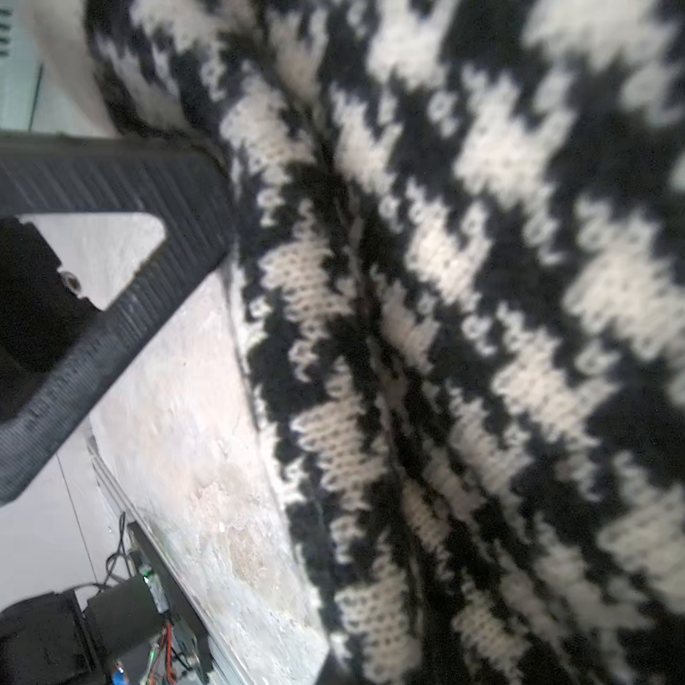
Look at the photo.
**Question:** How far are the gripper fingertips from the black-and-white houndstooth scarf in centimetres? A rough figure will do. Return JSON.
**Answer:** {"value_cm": 8}

